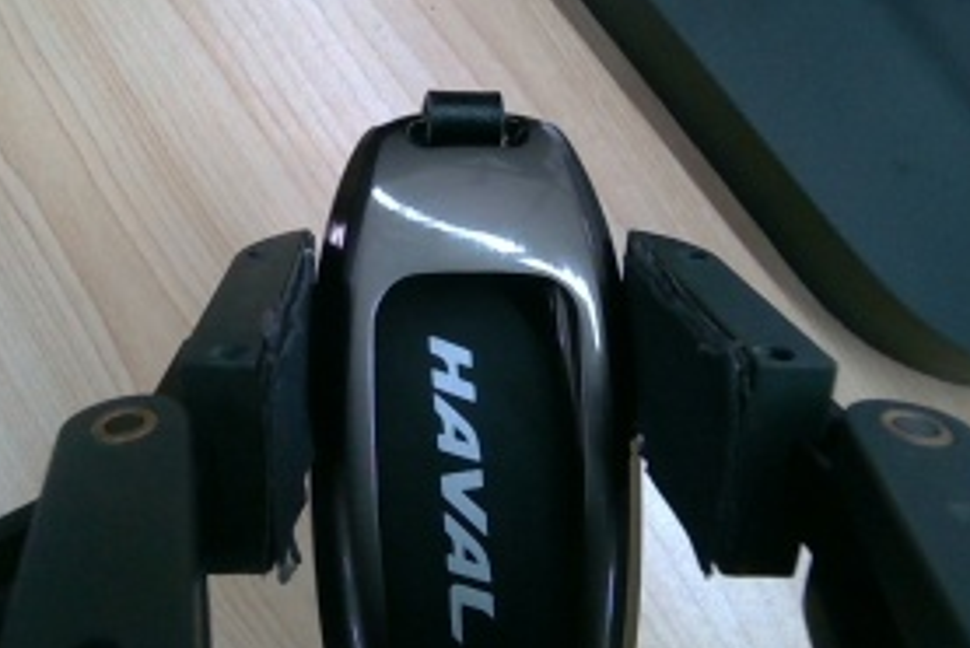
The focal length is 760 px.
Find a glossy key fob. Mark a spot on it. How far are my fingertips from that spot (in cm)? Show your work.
Where the fingertips would meet: at (465, 292), depth ≈ 11.2 cm
Glossy key fob: at (474, 509), depth ≈ 8.4 cm
Forward = object depth − fingertip depth = 8.4 − 11.2 = -2.8 cm
Right of the fingertips ≈ -0.1 cm
Down from the fingertips ≈ 2.3 cm
Total distance = √(forward² + right² + down²) = √((-2.8)² + (-0.1)² + 2.3²) = 3.6 cm
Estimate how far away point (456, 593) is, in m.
0.083
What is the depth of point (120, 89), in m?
0.228
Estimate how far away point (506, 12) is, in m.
0.241
